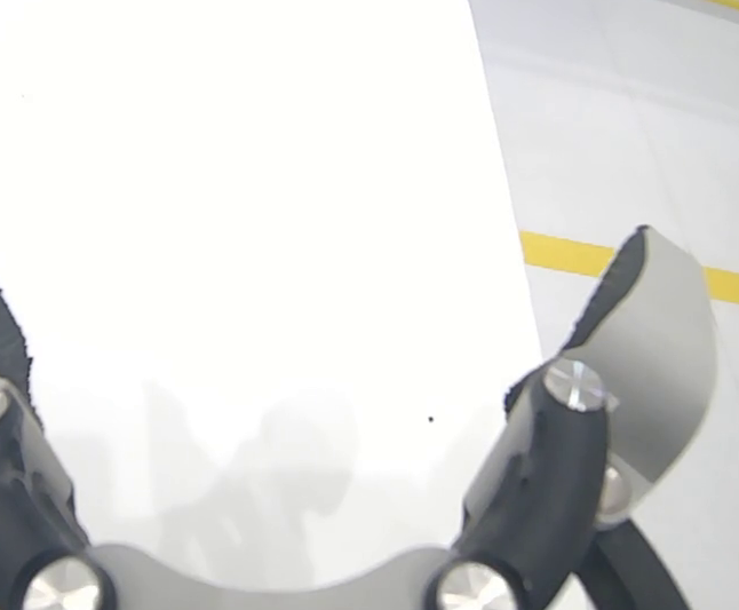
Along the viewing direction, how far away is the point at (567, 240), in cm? 136.2 centimeters from the camera.
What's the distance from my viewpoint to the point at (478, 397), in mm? I'd say 257 millimeters.
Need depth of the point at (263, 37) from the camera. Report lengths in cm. That's 31.6 centimeters.
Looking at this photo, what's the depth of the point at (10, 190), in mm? I'd estimate 225 millimeters.
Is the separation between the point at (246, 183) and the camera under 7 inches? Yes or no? no
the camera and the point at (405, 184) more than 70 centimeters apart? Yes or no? no
